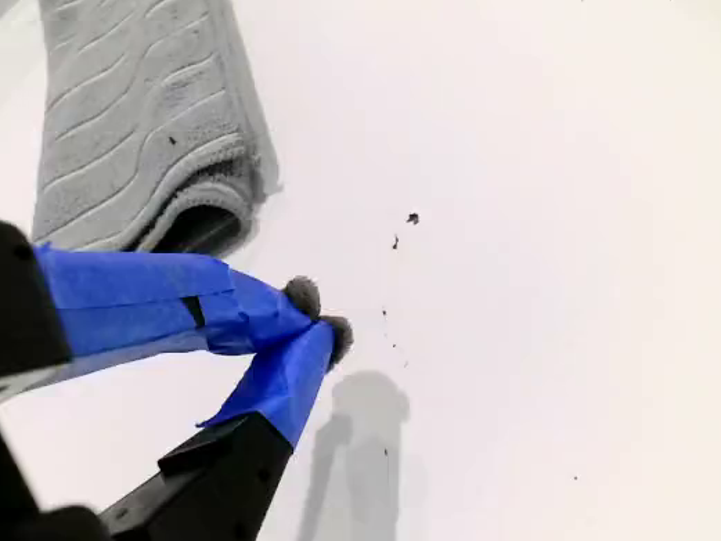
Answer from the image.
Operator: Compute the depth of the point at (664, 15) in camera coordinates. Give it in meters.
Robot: 0.153 m
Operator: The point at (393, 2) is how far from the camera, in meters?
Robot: 0.202 m
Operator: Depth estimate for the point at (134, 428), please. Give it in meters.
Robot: 0.199 m
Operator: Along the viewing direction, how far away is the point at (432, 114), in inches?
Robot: 7.1 in
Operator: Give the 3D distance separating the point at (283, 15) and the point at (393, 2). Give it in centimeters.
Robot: 4.7 cm
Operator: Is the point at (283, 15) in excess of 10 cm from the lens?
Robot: yes
